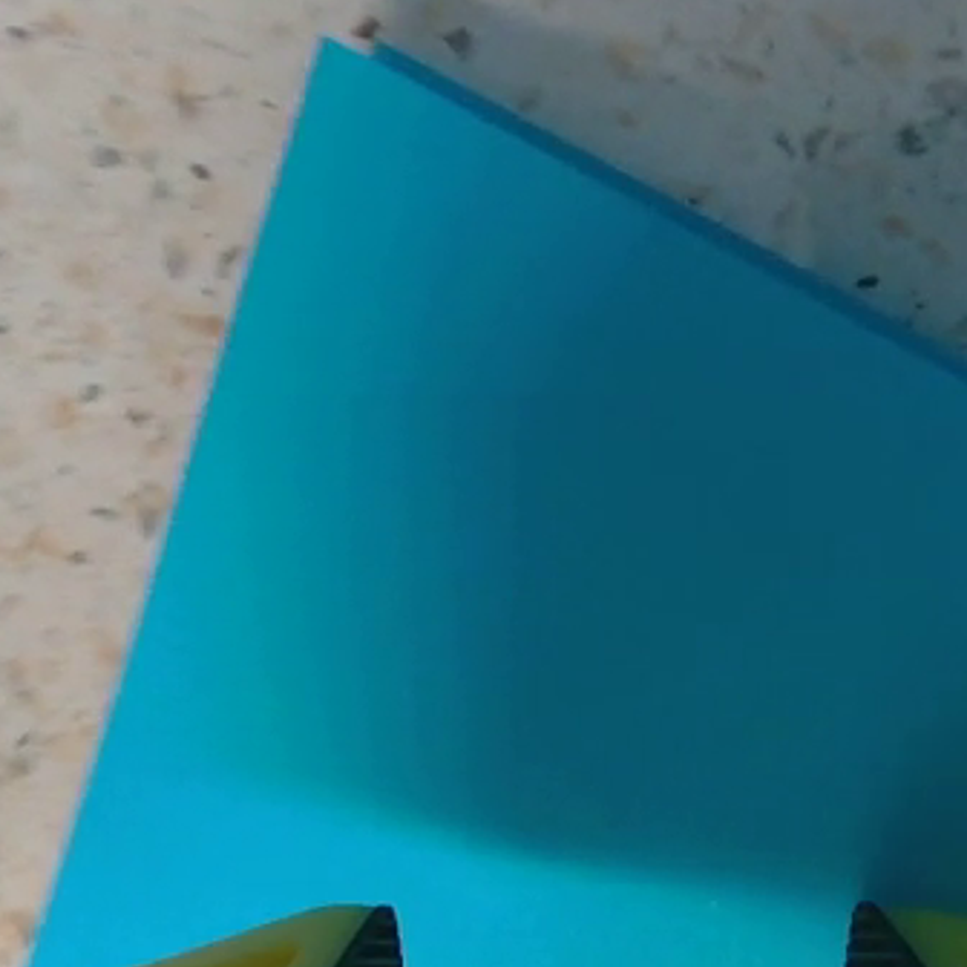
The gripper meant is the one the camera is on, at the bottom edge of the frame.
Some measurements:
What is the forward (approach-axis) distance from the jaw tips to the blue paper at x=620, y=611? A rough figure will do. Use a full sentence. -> The axial distance from the jaws to the blue paper at x=620, y=611 is 0.02 m.
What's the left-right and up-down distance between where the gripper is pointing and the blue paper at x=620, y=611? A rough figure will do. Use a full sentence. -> The gripper is lined up with the blue paper at x=620, y=611 once it moves 0.00 m to the left and 0.02 m up.
